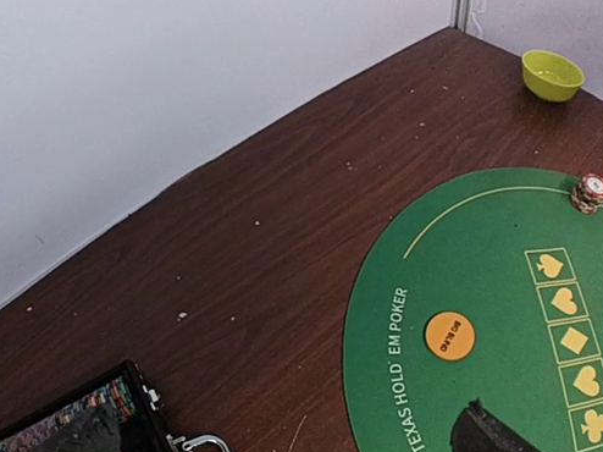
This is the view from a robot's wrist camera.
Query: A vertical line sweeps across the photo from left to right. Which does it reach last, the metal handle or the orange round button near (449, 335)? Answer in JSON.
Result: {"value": "the orange round button"}
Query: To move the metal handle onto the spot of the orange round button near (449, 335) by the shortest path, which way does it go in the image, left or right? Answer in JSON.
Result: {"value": "right"}
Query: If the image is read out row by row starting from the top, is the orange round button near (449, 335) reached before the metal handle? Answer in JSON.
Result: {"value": "yes"}
